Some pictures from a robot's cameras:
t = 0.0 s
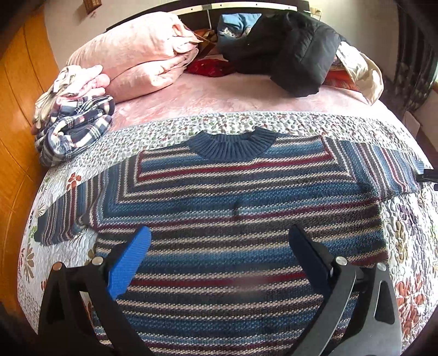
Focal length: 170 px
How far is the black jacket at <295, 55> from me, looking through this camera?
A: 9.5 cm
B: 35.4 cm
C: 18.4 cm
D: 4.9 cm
B
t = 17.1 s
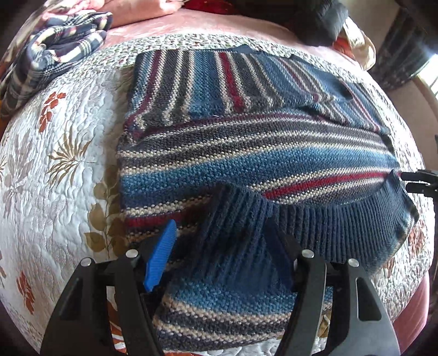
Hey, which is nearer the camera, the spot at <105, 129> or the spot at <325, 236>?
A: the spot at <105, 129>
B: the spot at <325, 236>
B
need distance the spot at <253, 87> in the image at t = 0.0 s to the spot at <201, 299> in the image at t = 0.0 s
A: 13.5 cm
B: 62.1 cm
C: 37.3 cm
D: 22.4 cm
B
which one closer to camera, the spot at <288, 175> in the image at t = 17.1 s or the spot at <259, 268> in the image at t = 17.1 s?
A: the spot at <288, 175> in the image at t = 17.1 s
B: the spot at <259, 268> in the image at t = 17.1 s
B
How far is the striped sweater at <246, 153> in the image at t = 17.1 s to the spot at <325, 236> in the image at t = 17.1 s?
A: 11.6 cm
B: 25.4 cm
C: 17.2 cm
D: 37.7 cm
A
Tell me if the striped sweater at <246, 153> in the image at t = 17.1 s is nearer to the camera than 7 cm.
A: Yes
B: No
B
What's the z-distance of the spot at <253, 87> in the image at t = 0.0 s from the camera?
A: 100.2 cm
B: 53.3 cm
B
